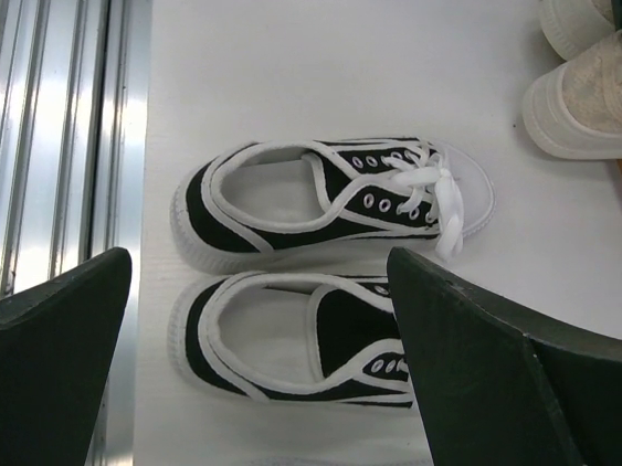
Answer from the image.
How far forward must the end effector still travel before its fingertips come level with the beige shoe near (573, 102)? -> 7.6 inches or so.
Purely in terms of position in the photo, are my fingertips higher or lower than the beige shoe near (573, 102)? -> The fingertips are lower in the photo.
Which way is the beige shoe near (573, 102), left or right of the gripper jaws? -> right
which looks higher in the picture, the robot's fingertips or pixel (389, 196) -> Pixel (389, 196) is higher in the picture.
